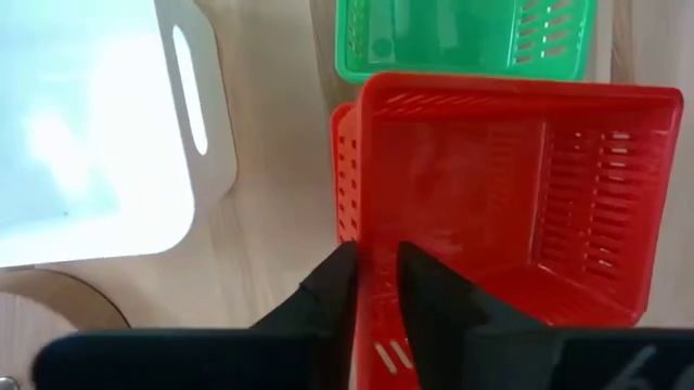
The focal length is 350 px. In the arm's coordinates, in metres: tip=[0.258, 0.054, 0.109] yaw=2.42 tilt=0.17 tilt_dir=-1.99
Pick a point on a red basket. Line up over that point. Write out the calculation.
Red basket: at (504, 171)
Going straight down, the gripper lands at: (378, 221)
Gap right in the image ≈ 0.064 m
Gap up in the image ≈ 0.019 m
Image right, in the arm's axes = (cos(yaw), sin(yaw)) = (cos(2.42), sin(2.42)) = (-0.751, 0.661)
Image up, in the arm's axes = (-sin(yaw), cos(yaw)) = (-0.661, -0.751)
Move = gap right × image right + gap up × image up = 0.064 × (-0.751, 0.661) + 0.019 × (-0.661, -0.751) = (-0.061, 0.028) m
Target = tip + move = (0.258, 0.054) + (-0.061, 0.028) = (0.197, 0.082) m
Distance to move = √((-0.061)² + 0.028²) = 0.067 m
Lined up before the move (within 0.02 m)? 0.067 ≥ 0.02, so no
